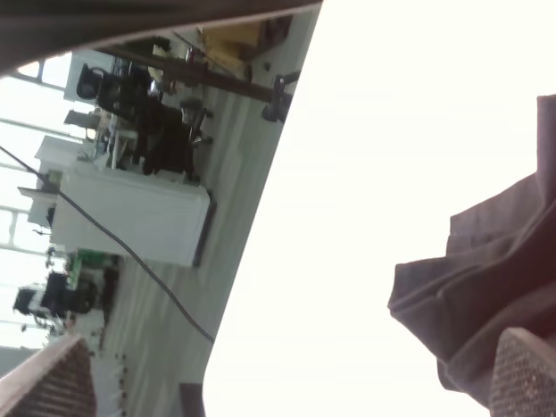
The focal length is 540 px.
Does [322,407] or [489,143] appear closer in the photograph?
[489,143]

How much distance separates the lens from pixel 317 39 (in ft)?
1.713

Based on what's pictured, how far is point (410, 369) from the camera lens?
0.303 metres

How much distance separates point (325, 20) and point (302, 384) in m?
0.329

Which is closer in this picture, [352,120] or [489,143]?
[489,143]

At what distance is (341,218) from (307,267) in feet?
0.217

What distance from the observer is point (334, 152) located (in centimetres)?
44.4

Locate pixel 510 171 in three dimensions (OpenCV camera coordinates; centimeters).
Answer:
(10.9, -1.7, 25.5)

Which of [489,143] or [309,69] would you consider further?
[309,69]

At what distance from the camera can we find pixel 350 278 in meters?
0.385

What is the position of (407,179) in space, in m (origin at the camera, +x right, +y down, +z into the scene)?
(0.081, -0.018, 0.337)

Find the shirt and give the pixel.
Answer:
[492, 279]

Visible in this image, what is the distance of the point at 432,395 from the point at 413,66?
0.662 ft

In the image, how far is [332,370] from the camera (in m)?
0.387

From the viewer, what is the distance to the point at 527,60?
0.258m

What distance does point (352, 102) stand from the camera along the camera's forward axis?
0.429m

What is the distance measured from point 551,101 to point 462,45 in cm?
11.4

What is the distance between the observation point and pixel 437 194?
0.305 m
